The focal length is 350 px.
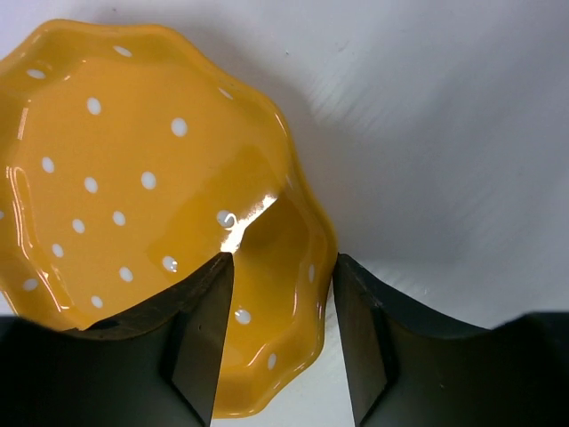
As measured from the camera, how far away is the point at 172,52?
13.5 cm

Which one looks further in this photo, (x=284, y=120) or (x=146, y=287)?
(x=146, y=287)

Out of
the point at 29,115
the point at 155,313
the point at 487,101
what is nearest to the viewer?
the point at 155,313

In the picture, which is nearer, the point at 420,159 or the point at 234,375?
the point at 420,159

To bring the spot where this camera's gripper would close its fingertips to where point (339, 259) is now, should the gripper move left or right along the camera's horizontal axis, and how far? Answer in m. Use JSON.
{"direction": "right", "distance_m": 0.022}

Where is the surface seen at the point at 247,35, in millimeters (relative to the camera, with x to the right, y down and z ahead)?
(-13, -70, 138)

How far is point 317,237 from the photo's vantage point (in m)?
0.15

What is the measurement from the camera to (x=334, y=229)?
151 mm

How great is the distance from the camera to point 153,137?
153 mm

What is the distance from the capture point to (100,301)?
0.19 metres

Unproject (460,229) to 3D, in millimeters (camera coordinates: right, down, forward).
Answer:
(70, 7, 136)

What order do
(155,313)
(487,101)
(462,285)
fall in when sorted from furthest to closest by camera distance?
(462,285)
(487,101)
(155,313)

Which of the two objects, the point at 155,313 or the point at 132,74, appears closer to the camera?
the point at 155,313

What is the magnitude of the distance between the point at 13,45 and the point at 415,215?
20.4cm

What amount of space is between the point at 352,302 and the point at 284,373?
0.262ft

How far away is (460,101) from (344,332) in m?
0.09

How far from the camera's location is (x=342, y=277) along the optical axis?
0.12 meters

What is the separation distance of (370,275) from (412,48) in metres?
0.08

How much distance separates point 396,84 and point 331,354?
12.6 cm

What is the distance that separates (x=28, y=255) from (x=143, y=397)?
0.18 meters

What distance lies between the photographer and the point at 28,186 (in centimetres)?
18.0

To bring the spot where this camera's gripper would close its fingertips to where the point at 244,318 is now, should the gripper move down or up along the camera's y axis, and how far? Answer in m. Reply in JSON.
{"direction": "down", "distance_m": 0.031}

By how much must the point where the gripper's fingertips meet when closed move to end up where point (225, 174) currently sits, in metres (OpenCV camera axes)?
(-0.024, -0.037, 0.001)

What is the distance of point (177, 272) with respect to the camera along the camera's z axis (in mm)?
174

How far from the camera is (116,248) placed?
0.18 m

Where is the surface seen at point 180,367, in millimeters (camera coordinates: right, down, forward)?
(-22, 35, 77)

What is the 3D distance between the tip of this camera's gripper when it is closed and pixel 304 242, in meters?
0.01
